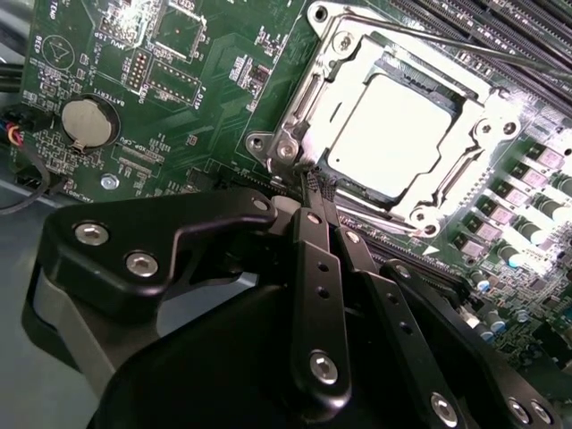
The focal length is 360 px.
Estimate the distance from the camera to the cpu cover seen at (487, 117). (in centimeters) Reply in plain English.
Depth: 14.6 centimetres.
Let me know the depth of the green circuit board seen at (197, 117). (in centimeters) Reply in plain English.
About 14.9 centimetres from the camera.
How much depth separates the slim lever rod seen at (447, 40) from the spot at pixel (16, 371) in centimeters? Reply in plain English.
The spot at pixel (16, 371) sits 6.6 centimetres further back.
